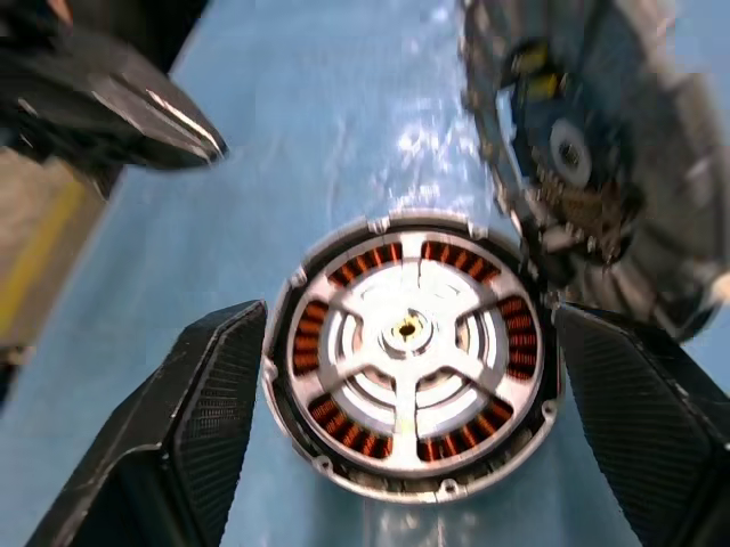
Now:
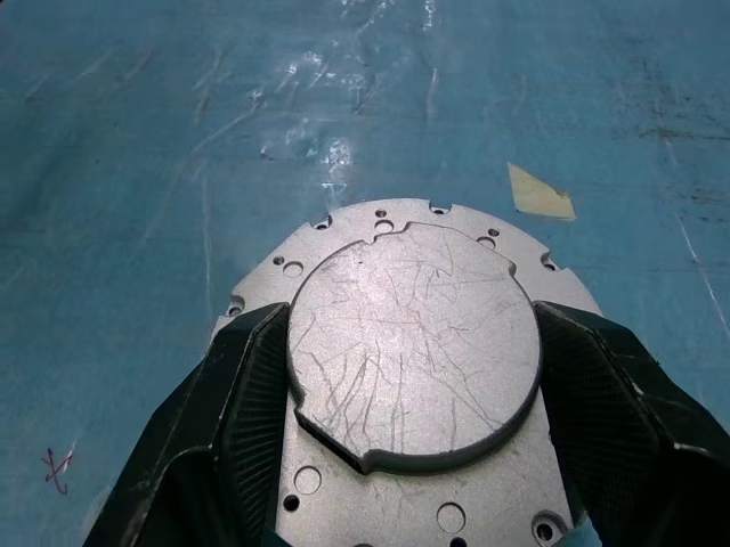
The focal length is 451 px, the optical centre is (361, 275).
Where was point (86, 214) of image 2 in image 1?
hidden
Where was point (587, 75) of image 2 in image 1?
out of view
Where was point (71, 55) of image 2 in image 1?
[215, 147]
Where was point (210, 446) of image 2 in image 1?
on the gripper
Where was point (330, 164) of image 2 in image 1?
hidden
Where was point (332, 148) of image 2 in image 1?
hidden
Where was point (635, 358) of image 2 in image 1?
on the gripper
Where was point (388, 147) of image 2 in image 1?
hidden
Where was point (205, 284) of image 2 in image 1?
hidden
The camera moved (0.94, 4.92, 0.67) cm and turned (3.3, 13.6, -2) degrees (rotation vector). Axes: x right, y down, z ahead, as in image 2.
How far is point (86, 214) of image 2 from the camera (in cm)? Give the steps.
Match in image 1: hidden, so can't triangulate
Estimated depth ≈ 16.7 cm
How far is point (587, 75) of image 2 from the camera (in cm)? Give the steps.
Match in image 1: out of view, so can't triangulate
Estimated depth ≈ 23.7 cm
